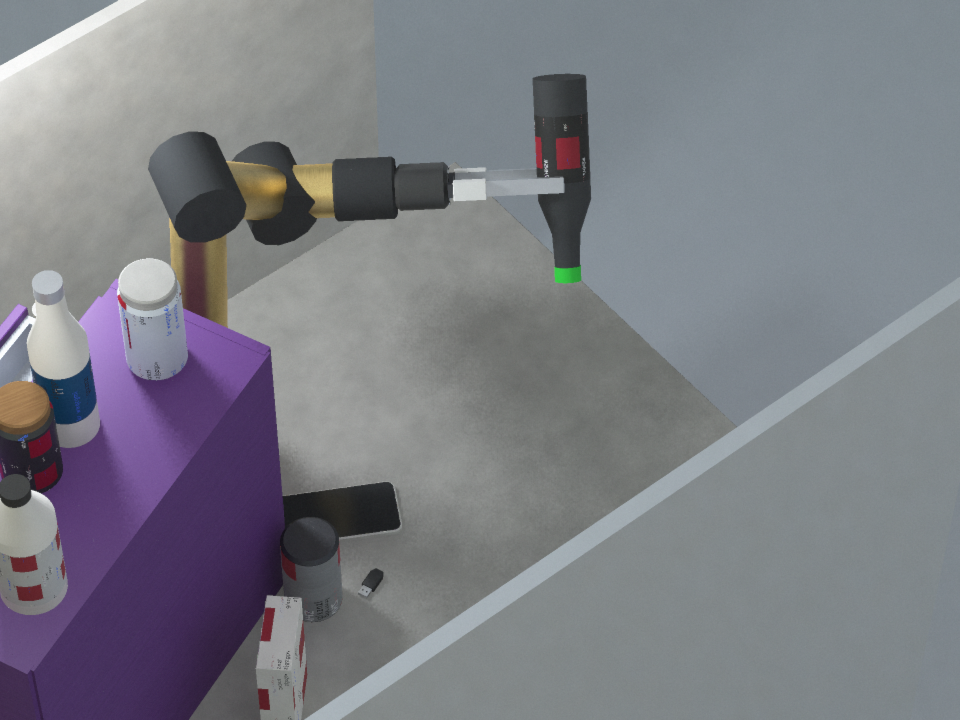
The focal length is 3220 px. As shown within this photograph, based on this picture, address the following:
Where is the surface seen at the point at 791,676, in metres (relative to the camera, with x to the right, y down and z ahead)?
(0.341, 0.347, 3.526)

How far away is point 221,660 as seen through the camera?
11.779ft

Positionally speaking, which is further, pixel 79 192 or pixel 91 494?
pixel 79 192

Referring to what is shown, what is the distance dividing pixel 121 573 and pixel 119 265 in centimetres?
90.7

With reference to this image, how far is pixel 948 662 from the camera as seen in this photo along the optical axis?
4.445 meters

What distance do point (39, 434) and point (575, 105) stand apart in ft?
2.496

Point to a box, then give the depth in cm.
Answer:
[281, 660], 343.1 cm

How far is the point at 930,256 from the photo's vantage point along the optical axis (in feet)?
16.038

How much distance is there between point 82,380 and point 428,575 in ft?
2.069

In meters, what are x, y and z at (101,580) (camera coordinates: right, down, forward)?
(-0.374, 0.218, 3.179)

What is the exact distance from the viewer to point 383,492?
3.748m

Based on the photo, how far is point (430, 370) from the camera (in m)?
3.868

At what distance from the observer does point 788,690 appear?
354.7 centimetres

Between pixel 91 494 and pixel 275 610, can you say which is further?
pixel 275 610

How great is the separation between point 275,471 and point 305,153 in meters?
0.766

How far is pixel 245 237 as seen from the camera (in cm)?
420.1

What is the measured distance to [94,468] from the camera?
3261 millimetres

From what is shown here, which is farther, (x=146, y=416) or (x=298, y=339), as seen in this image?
(x=298, y=339)
